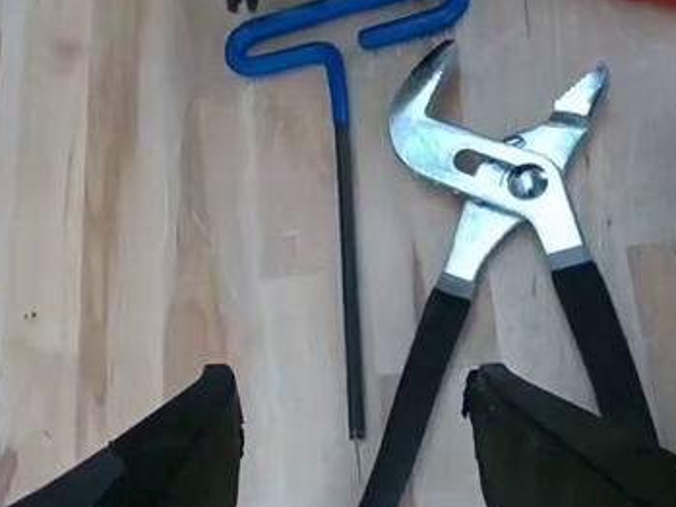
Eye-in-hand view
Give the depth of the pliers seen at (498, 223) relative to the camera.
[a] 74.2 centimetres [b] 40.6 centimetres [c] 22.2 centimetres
c
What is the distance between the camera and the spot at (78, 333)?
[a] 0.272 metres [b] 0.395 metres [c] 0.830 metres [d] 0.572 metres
a
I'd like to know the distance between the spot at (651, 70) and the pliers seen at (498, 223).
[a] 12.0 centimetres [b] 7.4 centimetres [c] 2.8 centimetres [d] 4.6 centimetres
b
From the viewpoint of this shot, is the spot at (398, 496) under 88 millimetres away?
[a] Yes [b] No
b
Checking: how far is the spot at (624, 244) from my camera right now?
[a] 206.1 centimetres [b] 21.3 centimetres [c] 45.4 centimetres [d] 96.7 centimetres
b
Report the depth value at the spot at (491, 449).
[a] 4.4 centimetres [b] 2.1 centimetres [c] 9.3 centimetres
c
